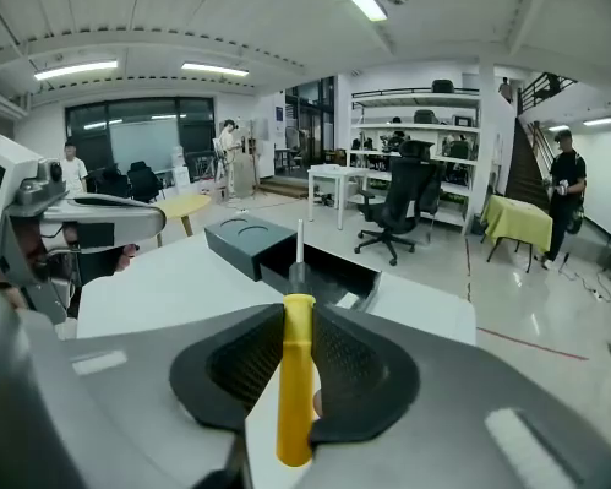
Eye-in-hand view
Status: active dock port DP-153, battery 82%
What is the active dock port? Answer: DP-153
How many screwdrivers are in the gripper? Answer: One
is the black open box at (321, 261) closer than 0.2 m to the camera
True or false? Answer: false
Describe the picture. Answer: A gripper holds a yellow-handled screwdriver over a white table with a dark open box, in a bright workshop with shelves, chairs and several people in the background.
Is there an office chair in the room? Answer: Yes, there is
